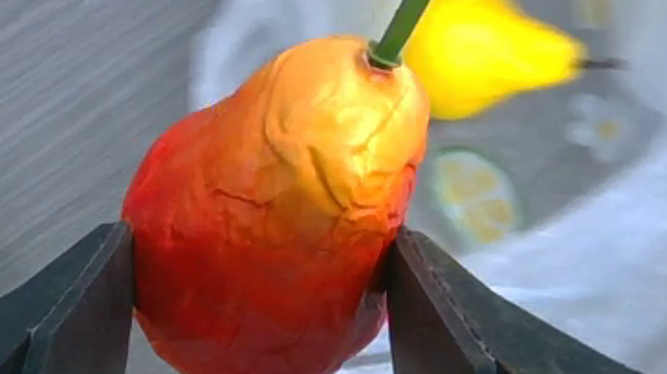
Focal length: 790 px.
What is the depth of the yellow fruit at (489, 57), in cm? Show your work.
Actual size ≈ 6.4 cm
Endpoints: (448, 118), (522, 11)
Size in the image = √((522 - 448)² + (118 - 11)²) = 130 px
Distance from the camera = focal length × actual size / size in the image = 790 × 6.4 / 130 = 38.9 cm
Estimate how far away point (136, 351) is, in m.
0.388
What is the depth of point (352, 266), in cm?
12.9
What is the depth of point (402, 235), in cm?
13.3
